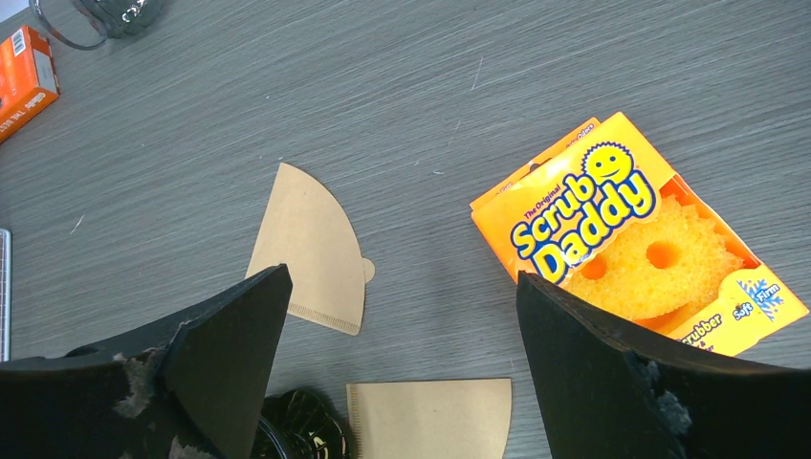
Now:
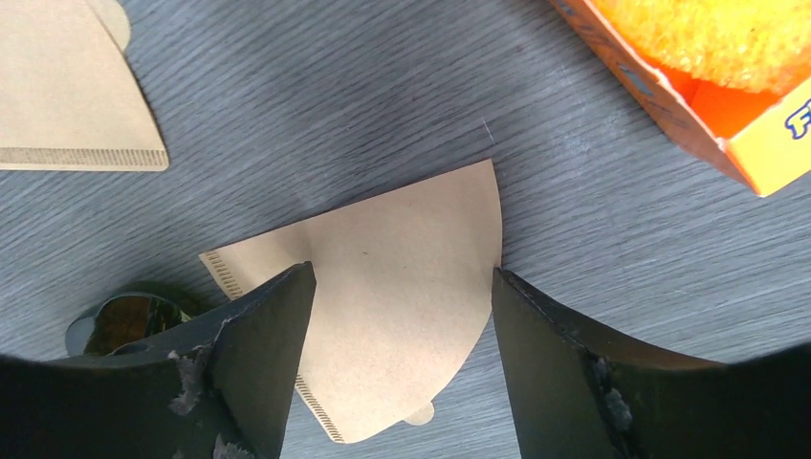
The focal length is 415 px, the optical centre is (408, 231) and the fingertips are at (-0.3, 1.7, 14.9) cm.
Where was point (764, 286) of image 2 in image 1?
out of view
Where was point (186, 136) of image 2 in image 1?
[373, 323]
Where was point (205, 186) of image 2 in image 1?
[368, 349]
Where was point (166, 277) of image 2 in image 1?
[322, 391]
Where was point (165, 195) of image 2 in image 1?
[347, 347]
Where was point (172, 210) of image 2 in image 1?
[346, 356]
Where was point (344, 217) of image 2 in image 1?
[431, 386]
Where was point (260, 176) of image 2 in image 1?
[397, 353]
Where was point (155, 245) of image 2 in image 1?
[326, 371]
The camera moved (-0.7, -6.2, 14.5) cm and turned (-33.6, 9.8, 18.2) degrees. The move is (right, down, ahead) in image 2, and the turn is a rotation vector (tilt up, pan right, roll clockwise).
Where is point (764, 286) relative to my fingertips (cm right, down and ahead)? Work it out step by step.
Match in image 1: out of view, so can't triangulate
Depth ≈ 14.2 cm
Right of the camera ≈ 12.4 cm
Down from the camera ≈ 1.9 cm
Offset = (right, down, depth) − fingertips = (12.4, 1.9, 14.2) − (-0.3, 1.7, 14.9) = (12.7, 0.2, -0.7) cm
Between the fingers? no
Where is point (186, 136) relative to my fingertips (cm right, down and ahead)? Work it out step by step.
Match in image 1: (373, 323)
Lens distortion: small
With the camera's turn undone = (373, 323) rotated by (33.6, -9.8, -18.2) degrees = (288, 93)
Shift in x = 288 − 186 = 102 px
Pixels from centre = 288 − 408 = -120 px
Depth = (focal length × move right − pixels from centre × move ahead) / shift = (415 × (-0.7) − (-120) × 14.5) / 102 = (-290.5 − (-1740)) / 102 = 1449.5 / 102 = 14.2 cm
Right of the camera = (x − centre x) × depth / focal length = (186 − 408) × 14.2 / 415 = -7.6 cm
Down from the camera = (y − centre y) × depth / focal length = (136 − 231) × 14.2 / 415 = -3.3 cm
Offset = (right, down, depth) − fingertips = (-7.6, -3.3, 14.2) − (-0.3, 1.7, 14.9) = (-7.3, -5.0, -0.7) cm
Between the fingers? no
